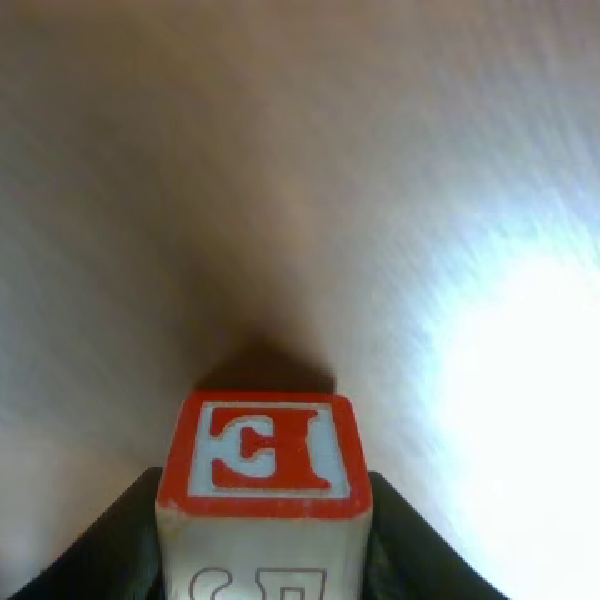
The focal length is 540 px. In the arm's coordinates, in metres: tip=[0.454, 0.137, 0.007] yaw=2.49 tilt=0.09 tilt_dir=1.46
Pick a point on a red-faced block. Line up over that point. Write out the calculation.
Red-faced block: pixel (262, 509)
Spot straight below the gripper: (256, 448)
Gap right in the picture: about 0.000 m
Gap up in the picture: about 0.019 m, ignoring height (the point only appears below the landing spot because of the viewpoint)
Picture right, in the arm's axes = (cos(yaw), sin(yaw)) = (cos(2.49), sin(2.49)) = (-0.795, 0.606)
Picture up, in the arm's axes = (-sin(yaw), cos(yaw)) = (-0.606, -0.795)
Move = gap right * picture right + gap up * picture up = 0.000 * (-0.795, 0.606) + 0.019 * (-0.606, -0.795) = (-0.012, -0.015) m
Goal = tip + move = (0.454, 0.137) + (-0.012, -0.015) = (0.442, 0.122) m
Distance to move = sqrt((-0.012)^2 + (-0.015)^2) = 0.019 m
Lined up before the move (within 0.02 m)? 0.019 < 0.02, so yes
